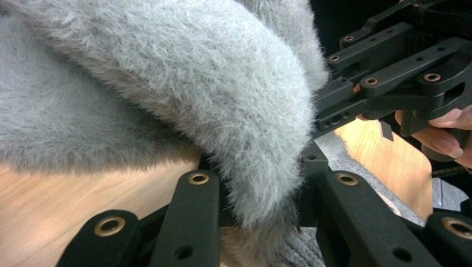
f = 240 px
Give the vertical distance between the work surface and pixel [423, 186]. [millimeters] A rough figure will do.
Relative to the work surface, the height of pixel [423, 186] is 0 millimetres.
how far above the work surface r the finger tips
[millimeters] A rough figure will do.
The fingertips are 149 millimetres off the work surface.
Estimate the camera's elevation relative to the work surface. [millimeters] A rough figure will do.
The lens's height over the work surface is 234 millimetres.
